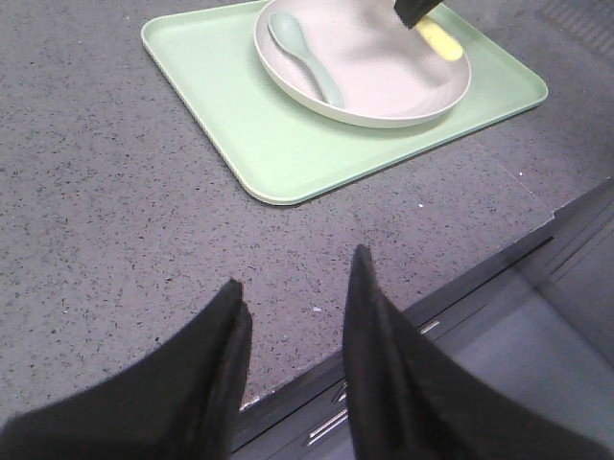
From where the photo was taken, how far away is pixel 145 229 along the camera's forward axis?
337mm

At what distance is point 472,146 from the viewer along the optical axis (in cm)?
45.5

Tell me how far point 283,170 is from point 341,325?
0.142 m

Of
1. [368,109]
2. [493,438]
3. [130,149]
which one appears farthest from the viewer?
[368,109]

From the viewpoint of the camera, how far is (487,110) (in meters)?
0.490

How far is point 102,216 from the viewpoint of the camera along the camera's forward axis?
0.339 meters

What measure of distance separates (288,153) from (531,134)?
0.256 meters

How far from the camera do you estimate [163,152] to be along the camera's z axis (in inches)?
15.18

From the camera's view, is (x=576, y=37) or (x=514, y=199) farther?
(x=576, y=37)

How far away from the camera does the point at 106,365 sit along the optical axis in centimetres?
27.7

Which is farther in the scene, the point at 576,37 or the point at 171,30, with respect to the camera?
the point at 576,37

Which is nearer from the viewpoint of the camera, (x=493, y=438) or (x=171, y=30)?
(x=493, y=438)

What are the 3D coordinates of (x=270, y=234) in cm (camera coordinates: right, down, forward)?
(-2.8, 1.9, 35.3)

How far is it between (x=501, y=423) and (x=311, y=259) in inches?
11.04

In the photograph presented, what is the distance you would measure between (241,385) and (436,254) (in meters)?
0.277

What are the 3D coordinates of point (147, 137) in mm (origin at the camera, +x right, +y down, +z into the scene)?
(-134, -59, 393)

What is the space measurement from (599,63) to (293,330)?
21.12 inches

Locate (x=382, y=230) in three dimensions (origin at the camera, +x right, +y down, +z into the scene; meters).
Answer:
(0.059, 0.017, 0.372)

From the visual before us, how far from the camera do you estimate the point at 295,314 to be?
12.42 inches

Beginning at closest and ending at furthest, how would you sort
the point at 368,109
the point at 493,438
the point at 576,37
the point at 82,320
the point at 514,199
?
1. the point at 493,438
2. the point at 82,320
3. the point at 514,199
4. the point at 368,109
5. the point at 576,37

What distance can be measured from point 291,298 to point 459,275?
0.131m

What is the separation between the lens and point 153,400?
0.224 feet

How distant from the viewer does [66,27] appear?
46.8cm
